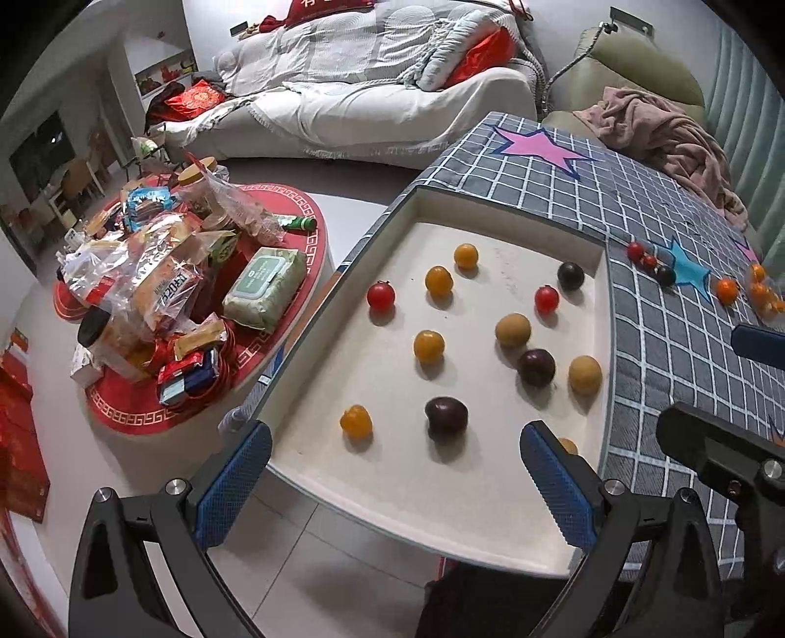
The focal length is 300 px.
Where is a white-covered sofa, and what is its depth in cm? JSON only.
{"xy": [373, 98], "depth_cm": 93.4}
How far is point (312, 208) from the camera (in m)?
0.668
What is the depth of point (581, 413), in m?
0.187
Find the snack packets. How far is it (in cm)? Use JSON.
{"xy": [162, 289], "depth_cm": 40.1}
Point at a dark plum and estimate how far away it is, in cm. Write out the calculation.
Location: (446, 416)
Opposite edges: (428, 423), (468, 416)
Size in the image = √((468 − 428)² + (423 − 416)²) = 41 px
Real size ≈ 2.5 cm
Distance from the camera = focal length × real size / size in the image = 300 × 2.5 / 41 = 18.3 cm
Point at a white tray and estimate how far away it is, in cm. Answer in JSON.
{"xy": [490, 515], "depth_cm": 15.7}
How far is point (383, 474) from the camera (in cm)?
17.6
